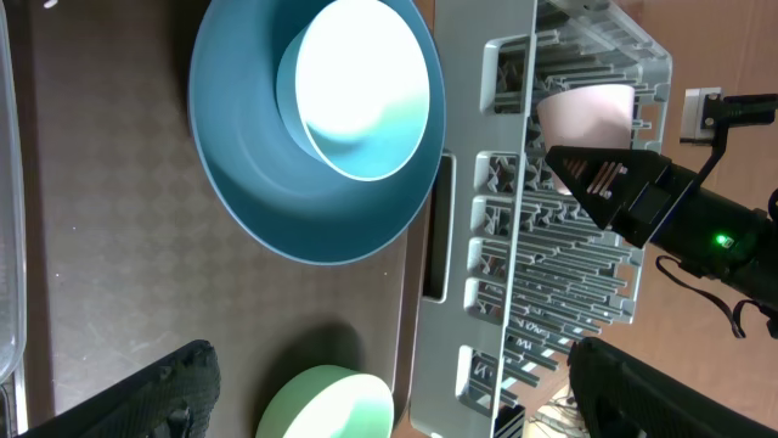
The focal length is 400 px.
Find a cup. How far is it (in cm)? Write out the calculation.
Pixel: (585, 114)
Edges: (540, 118), (632, 115)
Size in pixels = √((632 − 540)² + (118 − 115)²) = 92 px
Actual size ≈ 7.5 cm
Depth = focal length × actual size ÷ size in pixels = 400 × 7.5 ÷ 92 = 32.6 cm
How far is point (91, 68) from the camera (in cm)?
20.2
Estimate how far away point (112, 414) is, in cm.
6.2
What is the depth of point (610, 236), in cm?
70.7
